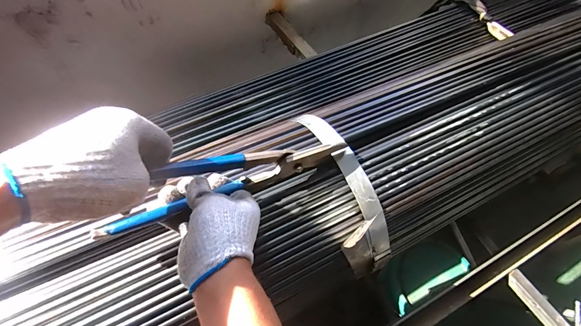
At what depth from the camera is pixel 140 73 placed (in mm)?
966

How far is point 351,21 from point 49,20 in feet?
3.371

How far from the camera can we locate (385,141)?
0.482 m

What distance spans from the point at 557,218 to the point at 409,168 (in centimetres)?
43.7

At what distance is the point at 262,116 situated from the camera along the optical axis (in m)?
0.724

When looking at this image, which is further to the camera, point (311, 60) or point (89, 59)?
point (89, 59)

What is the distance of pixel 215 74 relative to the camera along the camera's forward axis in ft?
3.594

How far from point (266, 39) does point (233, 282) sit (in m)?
1.025

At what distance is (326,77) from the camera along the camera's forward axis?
0.779 metres

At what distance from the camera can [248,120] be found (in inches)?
28.20

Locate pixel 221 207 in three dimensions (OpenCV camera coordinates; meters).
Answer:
(-0.072, 0.047, 0.308)

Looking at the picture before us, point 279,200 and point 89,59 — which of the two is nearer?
point 279,200

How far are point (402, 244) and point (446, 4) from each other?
0.935 metres

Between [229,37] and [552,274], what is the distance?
1923 millimetres

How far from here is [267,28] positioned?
3.555 ft

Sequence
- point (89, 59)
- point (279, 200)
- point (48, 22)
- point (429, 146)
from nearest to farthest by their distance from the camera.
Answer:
point (279, 200) < point (429, 146) < point (48, 22) < point (89, 59)

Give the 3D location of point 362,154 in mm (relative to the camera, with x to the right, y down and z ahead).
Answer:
(115, -14, 466)

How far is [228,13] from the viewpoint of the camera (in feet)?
3.130

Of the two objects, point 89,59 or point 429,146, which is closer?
point 429,146

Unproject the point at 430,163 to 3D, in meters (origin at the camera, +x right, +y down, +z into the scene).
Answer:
(0.224, 0.000, 0.469)

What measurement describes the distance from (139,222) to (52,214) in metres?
0.129

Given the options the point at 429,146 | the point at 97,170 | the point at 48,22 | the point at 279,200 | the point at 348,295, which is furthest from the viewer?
the point at 348,295

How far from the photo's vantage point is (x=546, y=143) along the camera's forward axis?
1.818 feet
